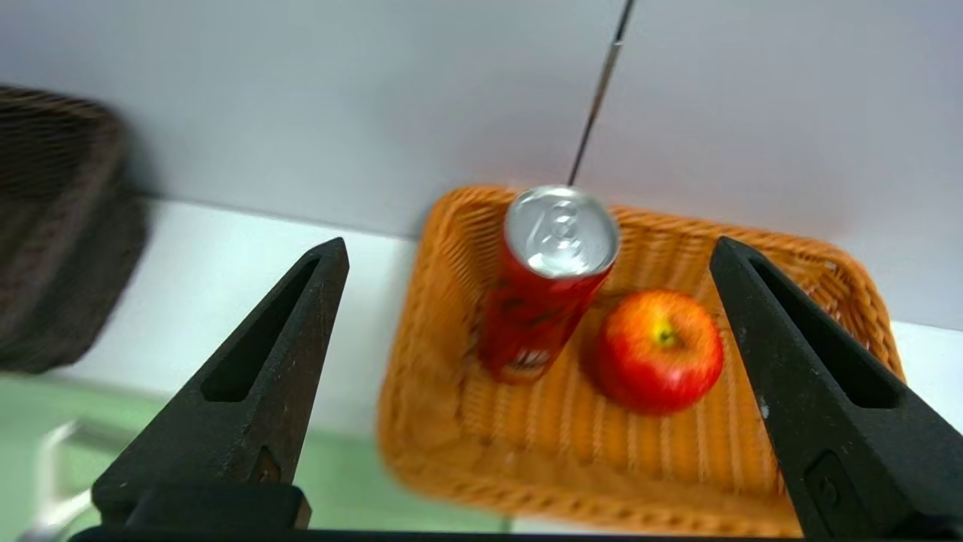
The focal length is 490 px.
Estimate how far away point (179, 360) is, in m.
0.357
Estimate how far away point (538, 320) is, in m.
0.253
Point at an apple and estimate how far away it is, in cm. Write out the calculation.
Position in the image: (660, 343)
Endpoints: (596, 346), (723, 358)
Size in the image = √((723 − 596)² + (358 − 346)²) = 128 px
Physical size ≈ 7.4 cm
Distance from the camera = focal length × physical size / size in the image = 490 × 7.4 / 128 = 28.3 cm
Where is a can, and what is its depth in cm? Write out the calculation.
Position in the image: (560, 239)
Endpoints: (498, 276), (593, 296)
Size in the image = √((593 − 498)² + (296 − 276)²) = 97 px
Physical size ≈ 4.8 cm
Distance from the camera = focal length × physical size / size in the image = 490 × 4.8 / 97 = 24.2 cm
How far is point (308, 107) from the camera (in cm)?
30.7
